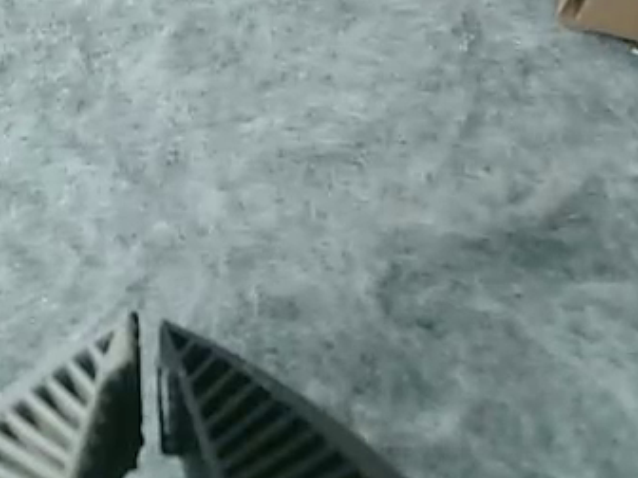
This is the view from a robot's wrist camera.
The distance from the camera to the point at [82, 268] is 18.1 centimeters.
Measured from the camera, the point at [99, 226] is 18.5 centimeters away.
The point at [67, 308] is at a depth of 17.7 centimeters.
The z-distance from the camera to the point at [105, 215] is 18.6 centimeters.
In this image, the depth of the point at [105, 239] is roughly 18.4 centimeters.
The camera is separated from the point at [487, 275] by 18.5 centimeters.
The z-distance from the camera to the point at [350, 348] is 17.8 centimeters.
